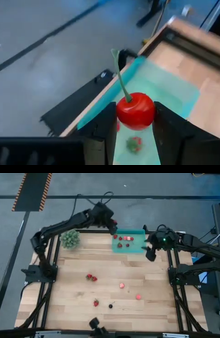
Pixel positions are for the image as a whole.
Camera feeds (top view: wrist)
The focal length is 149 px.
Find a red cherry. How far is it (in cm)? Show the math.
Location: (135, 110)
Edges: (135, 92), (135, 129)
Apparent span = 129 - 92 = 37 px
Real span: about 2.4 cm
Depth = focal length * real span / apparent span = 149 * 2.4 / 37 = 9.7 cm
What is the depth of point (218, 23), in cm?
69.1
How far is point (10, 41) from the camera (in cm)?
163.2
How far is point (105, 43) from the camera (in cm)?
173.2
